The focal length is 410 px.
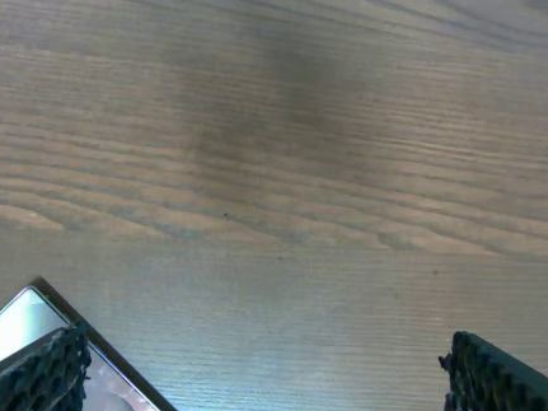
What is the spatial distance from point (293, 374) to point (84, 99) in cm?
26.4

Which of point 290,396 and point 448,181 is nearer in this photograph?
point 290,396

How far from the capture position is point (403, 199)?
0.339 m

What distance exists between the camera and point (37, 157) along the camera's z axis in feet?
1.021

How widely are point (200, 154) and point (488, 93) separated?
0.261 meters

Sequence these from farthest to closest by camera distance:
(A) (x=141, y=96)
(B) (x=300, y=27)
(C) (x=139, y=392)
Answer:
(B) (x=300, y=27)
(A) (x=141, y=96)
(C) (x=139, y=392)

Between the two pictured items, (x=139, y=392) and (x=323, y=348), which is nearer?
(x=139, y=392)

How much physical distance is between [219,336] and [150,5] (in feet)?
0.898

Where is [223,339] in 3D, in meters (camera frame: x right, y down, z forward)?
(-0.037, 0.098, 0.302)

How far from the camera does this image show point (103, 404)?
0.276m

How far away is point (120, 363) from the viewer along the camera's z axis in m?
0.291

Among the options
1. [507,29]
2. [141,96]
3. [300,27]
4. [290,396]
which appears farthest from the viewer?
[507,29]

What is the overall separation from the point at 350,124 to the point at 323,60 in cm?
6.1

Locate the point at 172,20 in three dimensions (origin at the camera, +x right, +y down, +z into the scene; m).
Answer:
(-0.085, -0.154, 0.345)

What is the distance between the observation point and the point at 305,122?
34.2cm

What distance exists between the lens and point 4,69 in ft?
1.052

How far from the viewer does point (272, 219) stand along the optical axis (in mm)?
323

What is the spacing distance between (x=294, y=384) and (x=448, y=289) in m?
0.143

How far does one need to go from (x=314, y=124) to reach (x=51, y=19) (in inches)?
9.01

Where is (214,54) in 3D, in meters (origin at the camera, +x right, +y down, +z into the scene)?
(-0.050, -0.126, 0.344)

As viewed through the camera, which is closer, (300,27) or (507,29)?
(300,27)

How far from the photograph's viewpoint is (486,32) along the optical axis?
0.380 metres

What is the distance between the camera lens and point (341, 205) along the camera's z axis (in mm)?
332
